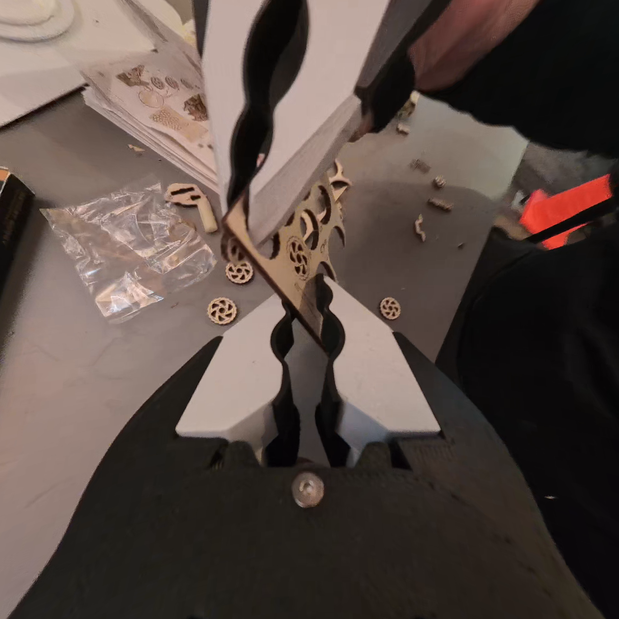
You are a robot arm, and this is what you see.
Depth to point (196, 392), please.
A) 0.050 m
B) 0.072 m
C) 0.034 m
B
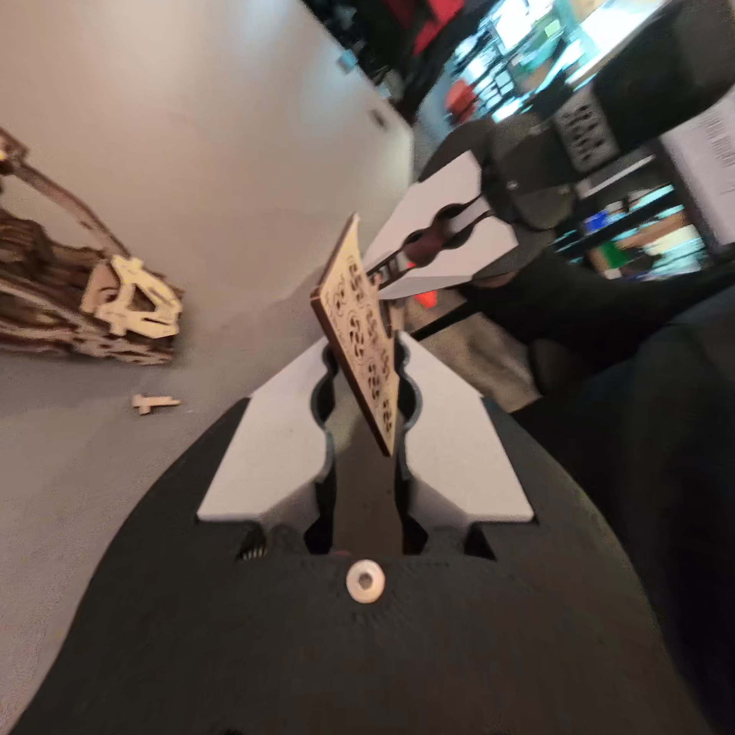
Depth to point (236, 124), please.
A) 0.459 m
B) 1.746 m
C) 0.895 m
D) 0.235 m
D
